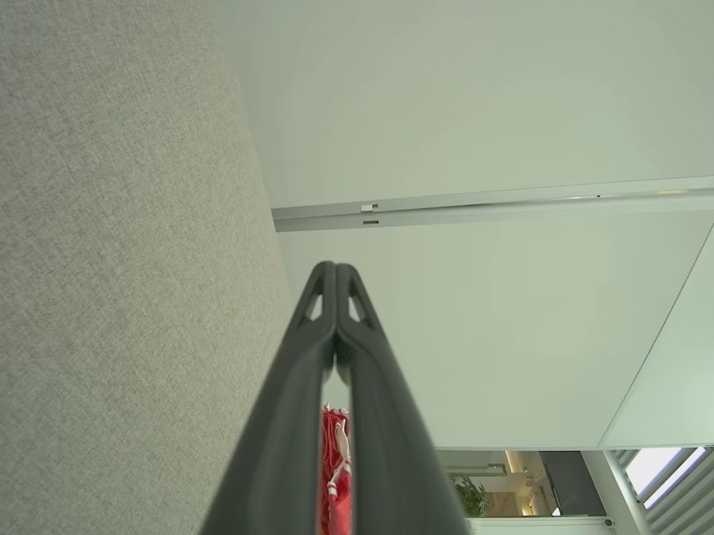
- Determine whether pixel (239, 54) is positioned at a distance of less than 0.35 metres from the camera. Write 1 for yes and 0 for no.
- 0
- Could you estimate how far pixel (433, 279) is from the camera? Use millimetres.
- Approximately 855 millimetres
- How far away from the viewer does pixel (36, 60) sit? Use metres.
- Approximately 0.120 metres
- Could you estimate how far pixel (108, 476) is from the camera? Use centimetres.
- Approximately 15.5 centimetres
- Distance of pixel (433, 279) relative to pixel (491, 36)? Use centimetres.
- Approximately 48.2 centimetres
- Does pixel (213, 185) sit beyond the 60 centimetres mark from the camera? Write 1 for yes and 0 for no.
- 0
